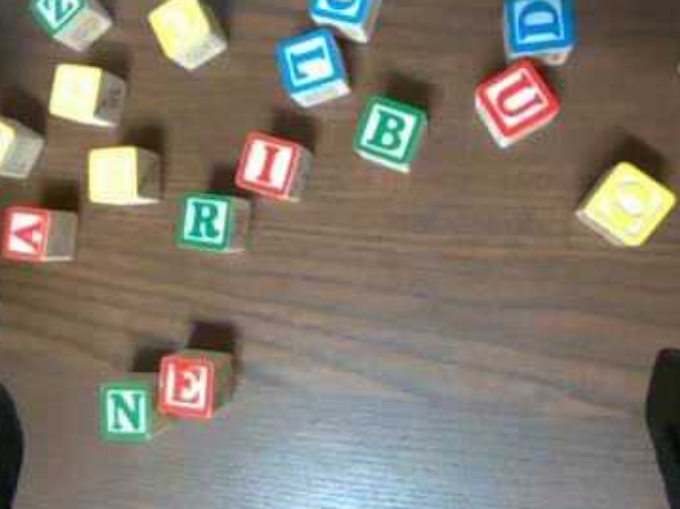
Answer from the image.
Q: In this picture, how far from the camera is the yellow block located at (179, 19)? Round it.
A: Looking through the camera, the yellow block located at (179, 19) is about 14 inches away.
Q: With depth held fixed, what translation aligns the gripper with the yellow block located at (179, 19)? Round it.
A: To center the yellow block located at (179, 19) on the tool axis, the gripper moves 3 inches to the left and 1 inch up.
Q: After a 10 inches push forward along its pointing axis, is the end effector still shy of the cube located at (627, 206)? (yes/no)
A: no
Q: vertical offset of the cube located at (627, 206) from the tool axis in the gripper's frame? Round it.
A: In the gripper frame, the vertical correction needed to align with the cube located at (627, 206) is 2 inches down.
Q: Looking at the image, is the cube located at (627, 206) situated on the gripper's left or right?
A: In this image, the cube located at (627, 206) sits on the gripper's right.
